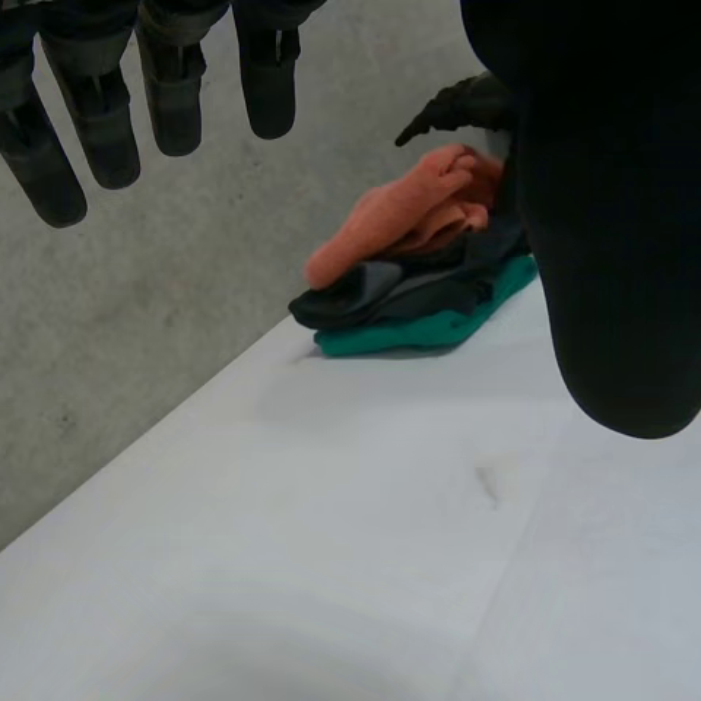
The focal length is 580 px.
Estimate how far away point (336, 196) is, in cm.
109.7
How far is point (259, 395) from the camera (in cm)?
68.8
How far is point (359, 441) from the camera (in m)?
0.479
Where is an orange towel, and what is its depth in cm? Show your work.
Pixel: (411, 215)
Edges: (386, 185), (419, 253)
Span in the image = sqrt((419 - 386)**2 + (253 - 185)**2) = 76 px
Physical span ~ 7.7 cm
Depth = focal length * physical span / span in the image = 580 * 7.7 / 76 = 58.8 cm
